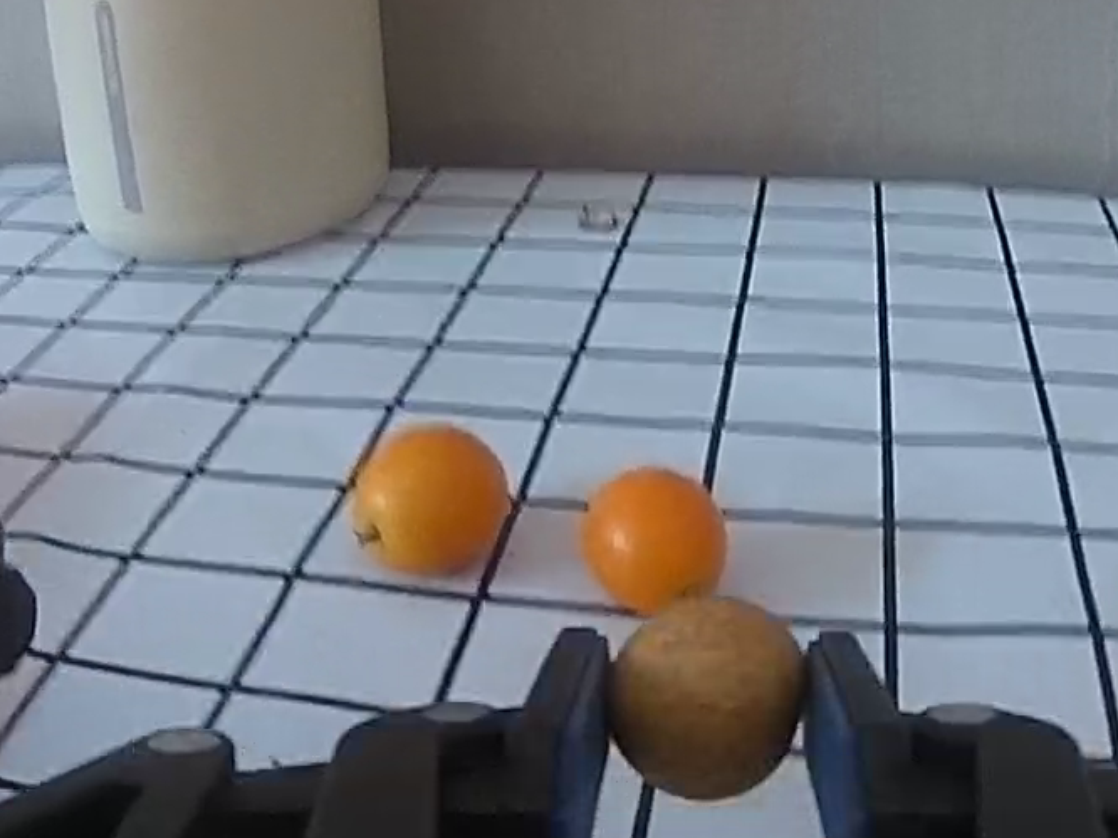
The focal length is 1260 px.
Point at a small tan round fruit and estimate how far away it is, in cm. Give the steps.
Location: (705, 682)
Edges: (707, 598), (707, 800)
Size in the image = 800 - 598 = 202 px
Actual size ≈ 2.3 cm
Distance = focal length × actual size / size in the image = 1260 × 2.3 / 202 = 14.3 cm
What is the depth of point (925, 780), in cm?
9.7
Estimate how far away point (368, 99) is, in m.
0.464
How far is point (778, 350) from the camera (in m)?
0.390
